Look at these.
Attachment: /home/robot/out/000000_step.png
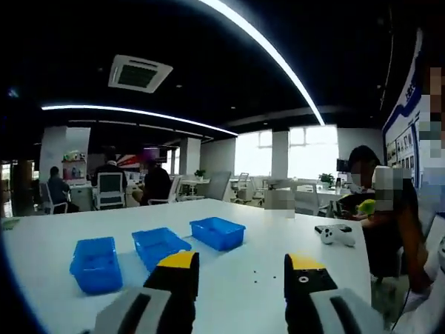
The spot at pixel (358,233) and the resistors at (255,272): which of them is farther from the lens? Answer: the spot at pixel (358,233)
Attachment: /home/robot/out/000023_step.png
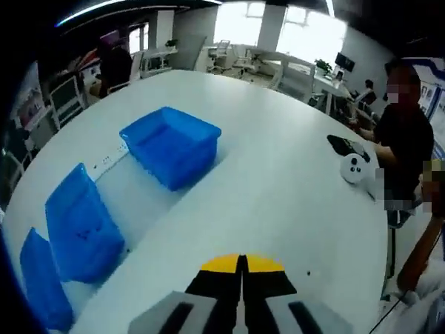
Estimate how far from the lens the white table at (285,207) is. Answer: 0.22 m
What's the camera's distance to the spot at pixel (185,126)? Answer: 0.30 m
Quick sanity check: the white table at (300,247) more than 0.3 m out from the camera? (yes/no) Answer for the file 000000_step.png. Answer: yes
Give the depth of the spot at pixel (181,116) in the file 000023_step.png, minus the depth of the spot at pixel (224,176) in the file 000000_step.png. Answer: -1.40 m
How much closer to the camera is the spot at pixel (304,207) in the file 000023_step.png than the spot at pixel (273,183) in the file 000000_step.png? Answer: 4.52 m
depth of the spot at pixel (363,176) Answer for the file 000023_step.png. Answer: 0.24 m
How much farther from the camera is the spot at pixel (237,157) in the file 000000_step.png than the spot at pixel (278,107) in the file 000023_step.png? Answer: 5.39 m
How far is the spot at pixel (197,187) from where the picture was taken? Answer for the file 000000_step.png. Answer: 4.54 m
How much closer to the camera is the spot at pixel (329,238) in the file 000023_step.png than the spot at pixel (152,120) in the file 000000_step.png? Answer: 4.32 m
